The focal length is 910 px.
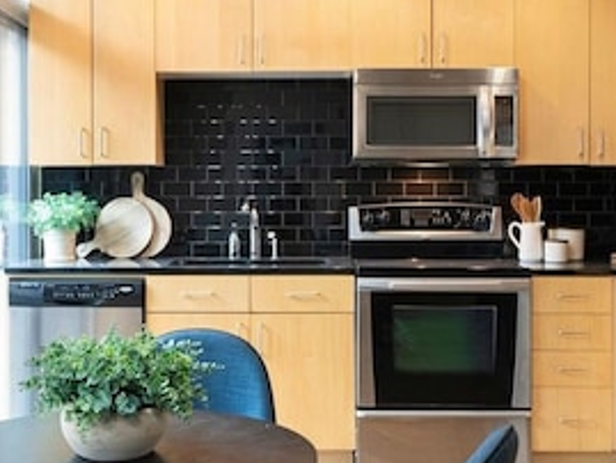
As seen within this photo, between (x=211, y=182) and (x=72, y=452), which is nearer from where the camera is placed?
(x=72, y=452)

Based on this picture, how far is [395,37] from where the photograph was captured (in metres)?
4.18

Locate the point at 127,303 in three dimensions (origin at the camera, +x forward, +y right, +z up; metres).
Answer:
(3.92, -0.79, -0.31)

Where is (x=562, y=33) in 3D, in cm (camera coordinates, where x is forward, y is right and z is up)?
(420, 117, 92)

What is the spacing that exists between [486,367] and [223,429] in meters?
2.21

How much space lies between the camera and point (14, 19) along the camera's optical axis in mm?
4035

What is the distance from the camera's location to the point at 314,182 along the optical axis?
14.8 feet

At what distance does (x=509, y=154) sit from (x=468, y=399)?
1.12 m

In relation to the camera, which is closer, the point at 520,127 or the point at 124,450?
the point at 124,450

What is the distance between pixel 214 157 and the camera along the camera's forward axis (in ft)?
14.7

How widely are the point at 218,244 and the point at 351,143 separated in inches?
32.8

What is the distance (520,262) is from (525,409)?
0.66 m

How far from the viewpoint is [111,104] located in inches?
164

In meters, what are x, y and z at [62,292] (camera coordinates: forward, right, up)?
(3.90, -1.06, -0.26)

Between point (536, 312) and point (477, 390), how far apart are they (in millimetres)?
424

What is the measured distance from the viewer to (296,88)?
4511mm

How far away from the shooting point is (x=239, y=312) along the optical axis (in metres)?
3.98

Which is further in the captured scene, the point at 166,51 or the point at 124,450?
the point at 166,51

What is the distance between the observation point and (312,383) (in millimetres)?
4004

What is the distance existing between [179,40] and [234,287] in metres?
1.19

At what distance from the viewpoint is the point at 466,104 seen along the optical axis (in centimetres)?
419
